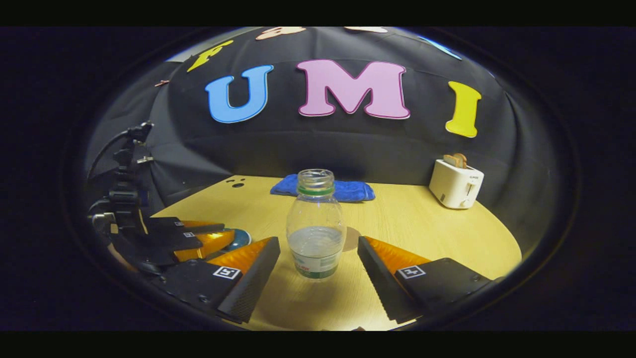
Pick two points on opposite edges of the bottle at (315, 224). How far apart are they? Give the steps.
Physical span ≈ 6.3 cm
Edge pixels: (286, 224), (344, 224)
Span in pixels = 344 − 286 = 58 px
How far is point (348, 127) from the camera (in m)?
0.548
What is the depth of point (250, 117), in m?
0.546
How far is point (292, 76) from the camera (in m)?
0.458
